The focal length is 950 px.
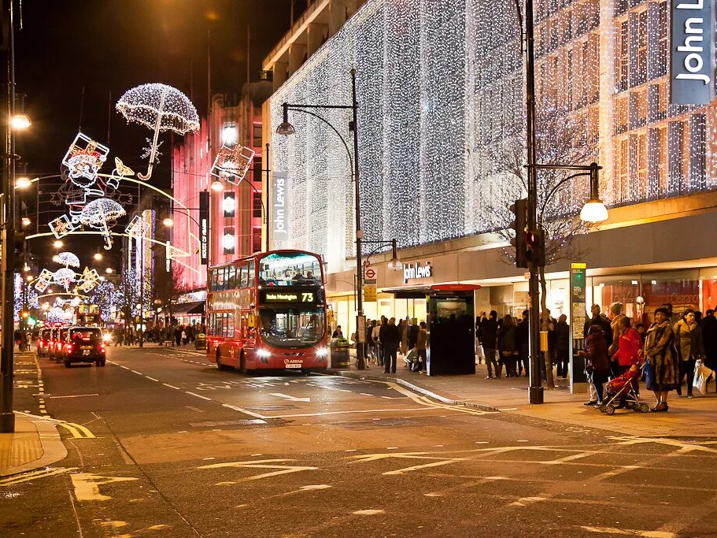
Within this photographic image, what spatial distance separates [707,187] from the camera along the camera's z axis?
80.5ft

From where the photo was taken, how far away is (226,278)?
116 feet

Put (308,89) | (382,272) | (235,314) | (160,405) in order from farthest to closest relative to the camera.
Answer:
(308,89) > (382,272) > (235,314) > (160,405)

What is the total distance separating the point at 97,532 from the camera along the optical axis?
26.9 ft

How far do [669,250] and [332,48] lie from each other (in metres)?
34.8

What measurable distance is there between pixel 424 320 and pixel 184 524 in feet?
122

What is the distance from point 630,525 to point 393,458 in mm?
4542

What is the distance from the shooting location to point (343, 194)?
54213mm

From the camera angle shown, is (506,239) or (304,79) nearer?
(506,239)

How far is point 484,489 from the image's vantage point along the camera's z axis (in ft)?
31.7

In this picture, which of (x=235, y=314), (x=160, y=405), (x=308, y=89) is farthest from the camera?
(x=308, y=89)

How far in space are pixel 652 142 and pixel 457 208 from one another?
542 inches

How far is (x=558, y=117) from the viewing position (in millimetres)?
30105

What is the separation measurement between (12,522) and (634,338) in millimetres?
11182

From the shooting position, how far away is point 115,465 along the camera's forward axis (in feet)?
40.2

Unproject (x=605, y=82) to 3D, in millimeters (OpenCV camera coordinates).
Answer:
(7659, -5781, 29252)

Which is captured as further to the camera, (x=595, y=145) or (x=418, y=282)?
(x=418, y=282)

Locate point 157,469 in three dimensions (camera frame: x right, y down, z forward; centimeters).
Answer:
(-247, 246, 1173)

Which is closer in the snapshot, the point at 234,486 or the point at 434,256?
the point at 234,486

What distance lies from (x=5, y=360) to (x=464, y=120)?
1069 inches

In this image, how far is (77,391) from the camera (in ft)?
86.5

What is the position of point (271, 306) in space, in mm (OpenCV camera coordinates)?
(-2826, 1208, 31027)

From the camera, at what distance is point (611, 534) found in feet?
24.8
